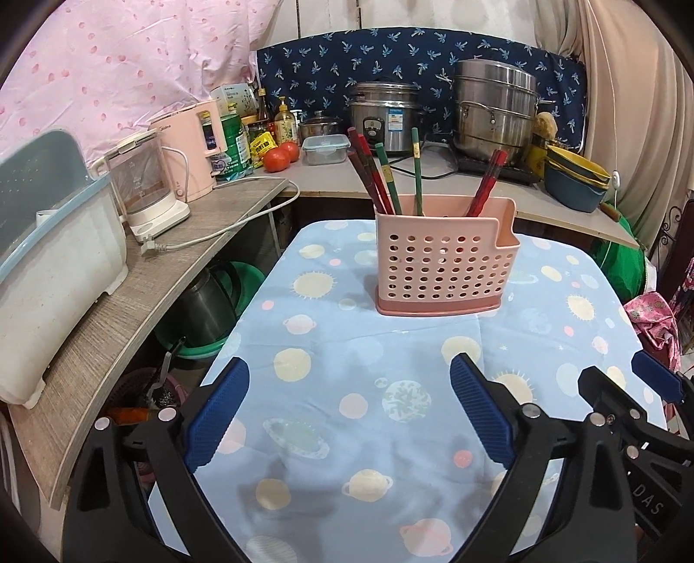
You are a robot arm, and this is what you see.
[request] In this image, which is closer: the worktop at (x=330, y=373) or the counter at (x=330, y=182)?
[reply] the worktop
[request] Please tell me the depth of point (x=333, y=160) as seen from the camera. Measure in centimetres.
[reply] 76.4 cm
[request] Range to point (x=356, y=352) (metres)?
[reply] 0.312 m
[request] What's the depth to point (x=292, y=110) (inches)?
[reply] 37.8 in
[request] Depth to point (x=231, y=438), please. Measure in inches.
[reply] 9.0 in
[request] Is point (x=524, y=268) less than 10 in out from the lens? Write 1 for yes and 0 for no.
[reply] 0
